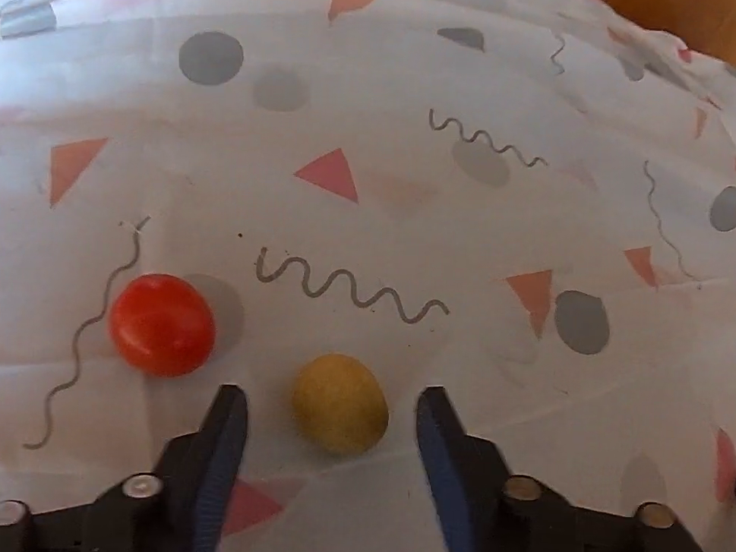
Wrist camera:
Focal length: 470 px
Query: Could you work out the distance between the small yellow fruit at column 339, row 404 and the patterned tablecloth at column 409, row 140? No need to be exact. Say it as you would aloud.
Result: one hundred thirty-two millimetres
Query: Tell me if the small yellow fruit at column 339, row 404 would slide into a 50 millimetres opening without touching the sides.
Result: yep
Query: I'm trying to tell which is farther from the camera, the patterned tablecloth at column 409, row 140 or the red tomato at column 162, row 324.
Result: the patterned tablecloth
